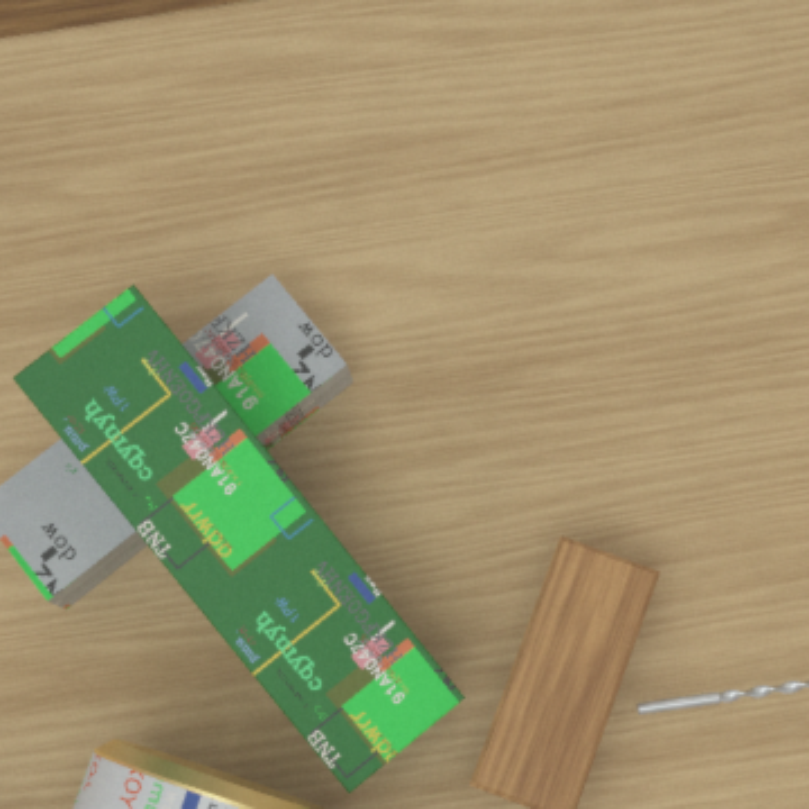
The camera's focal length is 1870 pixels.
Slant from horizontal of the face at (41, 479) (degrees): 0
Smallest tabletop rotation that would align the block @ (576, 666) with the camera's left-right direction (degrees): 69
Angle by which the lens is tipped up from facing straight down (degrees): 13
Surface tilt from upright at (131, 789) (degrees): 60
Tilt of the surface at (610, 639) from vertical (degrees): 90
